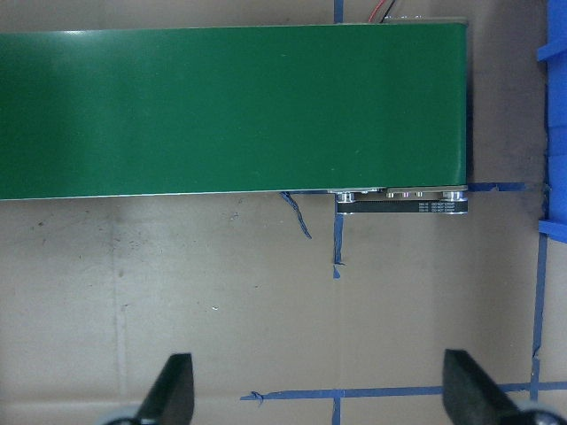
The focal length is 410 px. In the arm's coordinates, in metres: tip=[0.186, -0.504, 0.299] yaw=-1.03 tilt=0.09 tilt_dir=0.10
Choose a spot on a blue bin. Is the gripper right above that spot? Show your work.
Blue bin: pixel (554, 52)
Spot straight below the gripper: (286, 256)
Offset right in the image ≈ 0.279 m
Offset up in the image ≈ 0.208 m
Image right, in the arm's axes = (cos(yaw), sin(yaw)) = (cos(-1.03), sin(-1.03)) = (0.515, -0.857)
Image up, in the arm's axes = (-sin(yaw), cos(yaw)) = (0.857, 0.515)
Move = offset right × image right + offset up × image up = 0.279 × (0.515, -0.857) + 0.208 × (0.857, 0.515) = (0.322, -0.132) m
Target = tip + move = (0.186, -0.504) + (0.322, -0.132) = (0.508, -0.636) m
Length of the move = √(0.322² + (-0.132)²) = 0.348 m
Lined up (within 0.02 m)? 0.348 ≥ 0.02, so no
